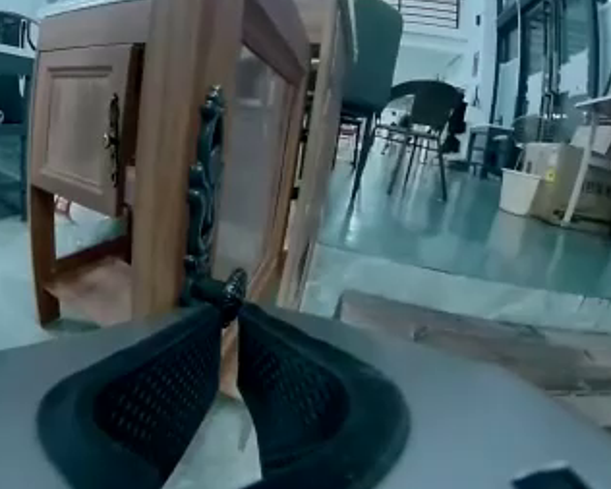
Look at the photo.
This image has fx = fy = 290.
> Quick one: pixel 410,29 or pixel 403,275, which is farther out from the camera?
pixel 410,29
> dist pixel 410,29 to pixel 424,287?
6306 mm
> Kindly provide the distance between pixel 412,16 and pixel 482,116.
2607 mm
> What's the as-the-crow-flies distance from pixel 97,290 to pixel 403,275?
804 mm
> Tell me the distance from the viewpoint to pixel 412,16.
4853 mm
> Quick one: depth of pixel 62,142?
403 mm
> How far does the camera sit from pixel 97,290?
608 mm
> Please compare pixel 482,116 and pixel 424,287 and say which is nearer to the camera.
pixel 424,287
